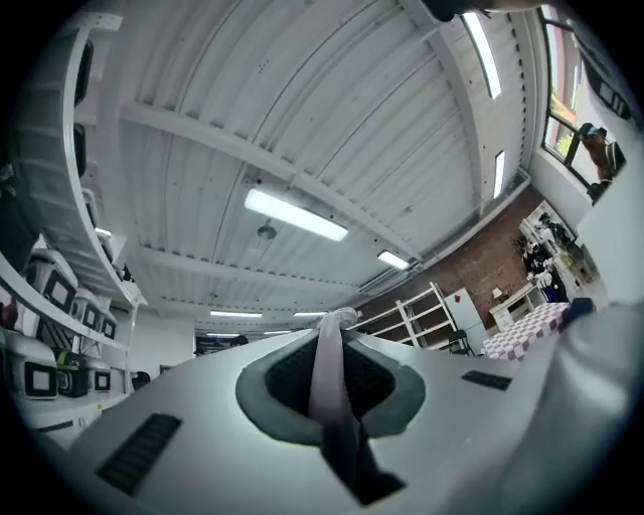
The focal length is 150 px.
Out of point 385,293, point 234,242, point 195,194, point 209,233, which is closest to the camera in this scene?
point 195,194

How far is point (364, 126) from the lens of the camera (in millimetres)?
1179

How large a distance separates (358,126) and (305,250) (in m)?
1.90

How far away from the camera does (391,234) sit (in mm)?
2585

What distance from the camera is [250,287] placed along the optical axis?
3.03 m

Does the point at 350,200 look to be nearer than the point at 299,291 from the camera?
Yes

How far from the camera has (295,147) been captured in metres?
1.25

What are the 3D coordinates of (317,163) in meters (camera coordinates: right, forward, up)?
(-0.063, 1.424, 0.953)

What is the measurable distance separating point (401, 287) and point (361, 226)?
289.9 centimetres

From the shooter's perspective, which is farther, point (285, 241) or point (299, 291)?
point (299, 291)

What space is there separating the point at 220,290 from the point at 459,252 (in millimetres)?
5820

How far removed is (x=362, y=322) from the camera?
14.691ft

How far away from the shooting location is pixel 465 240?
3.06m

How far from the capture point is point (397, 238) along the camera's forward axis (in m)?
2.77

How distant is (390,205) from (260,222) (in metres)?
1.89

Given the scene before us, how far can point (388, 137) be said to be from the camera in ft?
4.24

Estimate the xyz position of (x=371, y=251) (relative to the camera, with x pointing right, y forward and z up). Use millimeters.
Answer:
(996, 3055, 76)

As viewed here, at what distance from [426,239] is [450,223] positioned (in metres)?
0.69

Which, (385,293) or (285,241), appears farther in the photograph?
(385,293)

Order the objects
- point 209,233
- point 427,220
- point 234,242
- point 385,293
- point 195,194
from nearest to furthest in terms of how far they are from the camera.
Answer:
1. point 195,194
2. point 209,233
3. point 234,242
4. point 427,220
5. point 385,293

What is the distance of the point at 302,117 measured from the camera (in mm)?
1034

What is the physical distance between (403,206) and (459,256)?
2584mm

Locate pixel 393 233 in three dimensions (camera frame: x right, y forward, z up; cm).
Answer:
(131.7, 268.2, 40.9)
